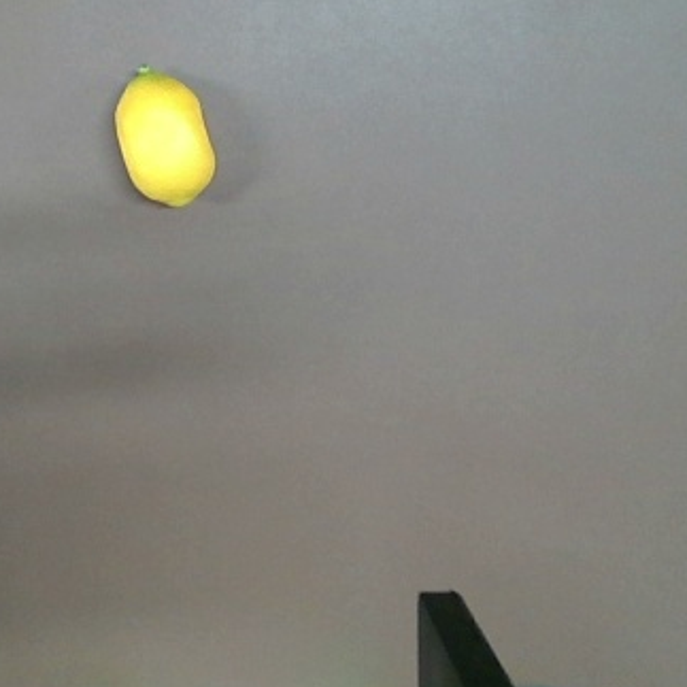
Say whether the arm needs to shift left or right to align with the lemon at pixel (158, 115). Left.
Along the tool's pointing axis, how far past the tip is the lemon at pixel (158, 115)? 37.5 cm.
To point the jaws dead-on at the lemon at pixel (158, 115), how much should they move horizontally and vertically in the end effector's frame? 3.3 cm to the left, 13.7 cm up.
